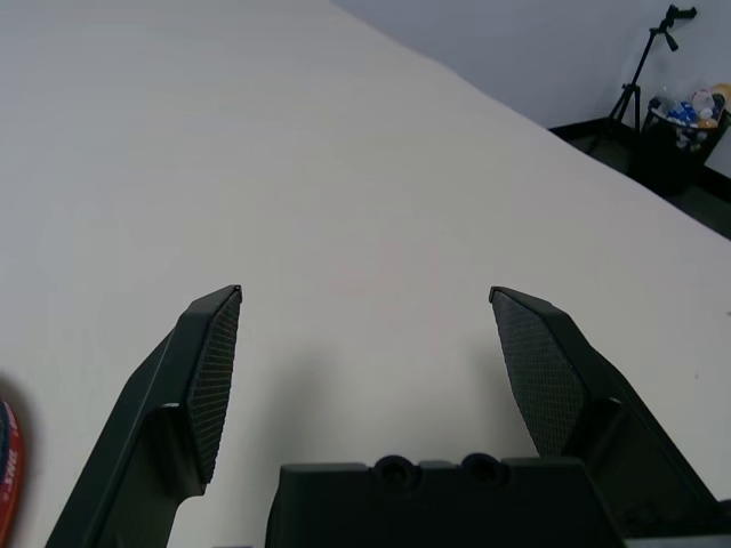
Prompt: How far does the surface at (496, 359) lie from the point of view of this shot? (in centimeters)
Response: Approximately 19.0 cm.

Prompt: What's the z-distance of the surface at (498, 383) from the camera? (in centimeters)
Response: Approximately 18.3 cm.

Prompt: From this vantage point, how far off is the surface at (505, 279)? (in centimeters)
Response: It's about 22.8 cm away.

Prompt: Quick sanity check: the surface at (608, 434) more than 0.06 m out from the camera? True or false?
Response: True

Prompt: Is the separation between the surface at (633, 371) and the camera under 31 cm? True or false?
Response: True

